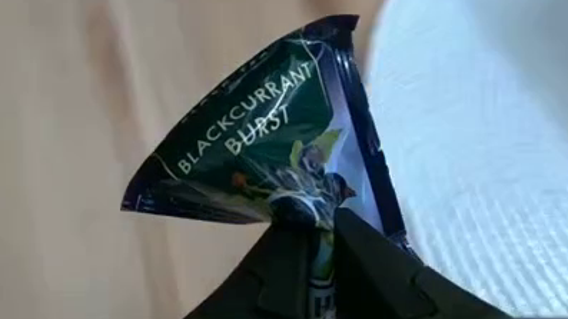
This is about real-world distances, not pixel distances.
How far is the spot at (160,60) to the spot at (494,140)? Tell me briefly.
I'd say 14.8 cm.
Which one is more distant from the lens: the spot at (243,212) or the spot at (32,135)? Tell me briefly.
The spot at (32,135) is more distant.
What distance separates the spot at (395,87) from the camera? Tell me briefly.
Depth: 20.4 cm.
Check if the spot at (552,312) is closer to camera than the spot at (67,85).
yes
